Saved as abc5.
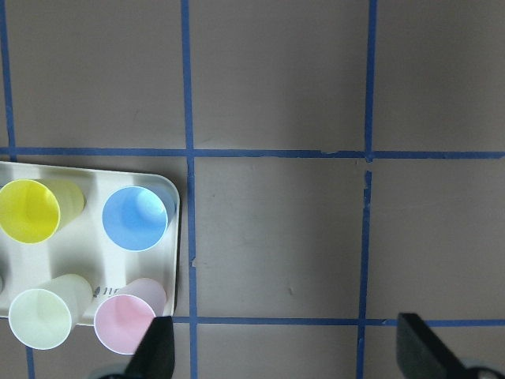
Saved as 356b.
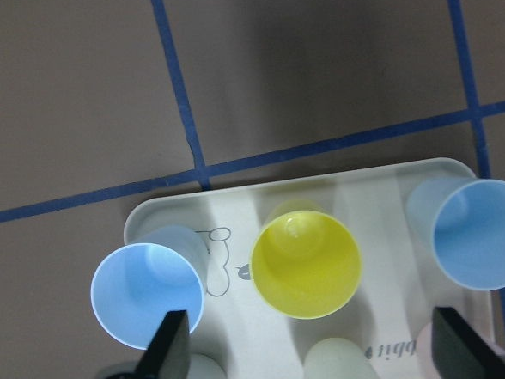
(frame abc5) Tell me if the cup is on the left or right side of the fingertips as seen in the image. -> left
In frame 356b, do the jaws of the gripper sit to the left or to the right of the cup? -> left
